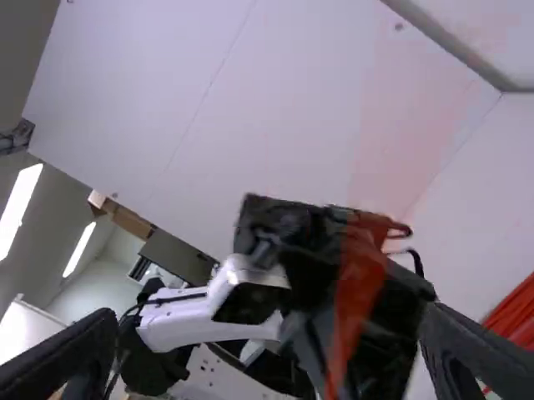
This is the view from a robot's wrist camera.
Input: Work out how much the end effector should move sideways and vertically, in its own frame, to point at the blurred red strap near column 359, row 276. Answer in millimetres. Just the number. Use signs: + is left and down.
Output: [-55, 54]
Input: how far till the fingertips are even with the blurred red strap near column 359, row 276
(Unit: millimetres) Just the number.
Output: 91
